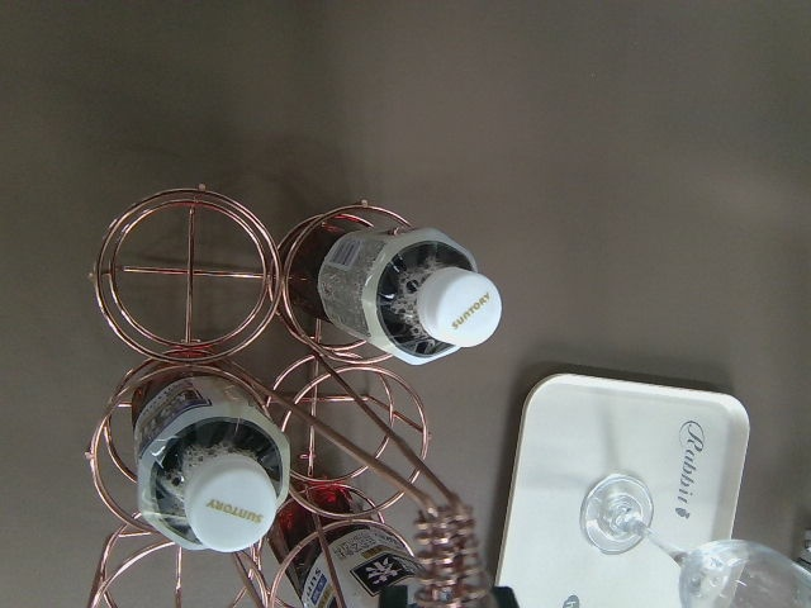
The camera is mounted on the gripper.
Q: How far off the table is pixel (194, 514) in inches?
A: roughly 8.5in
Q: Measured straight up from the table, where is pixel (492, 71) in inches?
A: roughly 0.0in
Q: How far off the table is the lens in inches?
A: roughly 17.1in
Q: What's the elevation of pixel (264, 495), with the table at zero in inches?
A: roughly 8.5in
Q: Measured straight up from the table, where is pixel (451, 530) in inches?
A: roughly 8.7in
